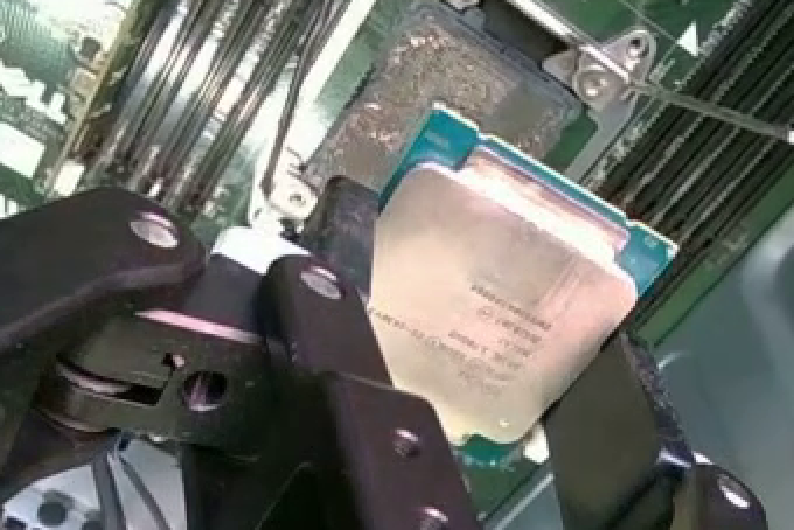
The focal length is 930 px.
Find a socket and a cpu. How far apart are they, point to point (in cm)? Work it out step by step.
Socket: pixel (458, 73), depth ≈ 23.3 cm
Cpu: pixel (496, 295), depth ≈ 14.6 cm
Difference across the image ≈ 6.3 cm
Depth difference = 23.3 - 14.6 = 8.7 cm
Total distance = √(difference across the image² + depth difference²) = √(6.3² + 8.7²) = 10.7 cm
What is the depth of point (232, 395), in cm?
10.6
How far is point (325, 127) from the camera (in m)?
0.244
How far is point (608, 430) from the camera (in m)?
0.142
